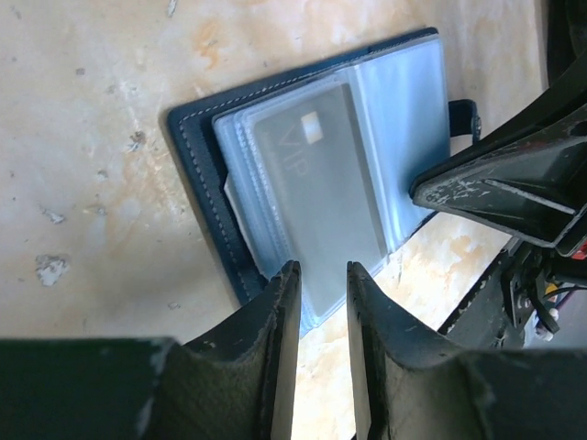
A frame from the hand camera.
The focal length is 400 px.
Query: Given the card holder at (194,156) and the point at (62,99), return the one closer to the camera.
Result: The point at (62,99)
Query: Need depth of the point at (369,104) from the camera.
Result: 174 millimeters
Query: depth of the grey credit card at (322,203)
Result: 162 millimeters
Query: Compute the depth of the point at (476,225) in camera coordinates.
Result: 281 millimeters
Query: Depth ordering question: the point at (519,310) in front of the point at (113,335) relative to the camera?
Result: No
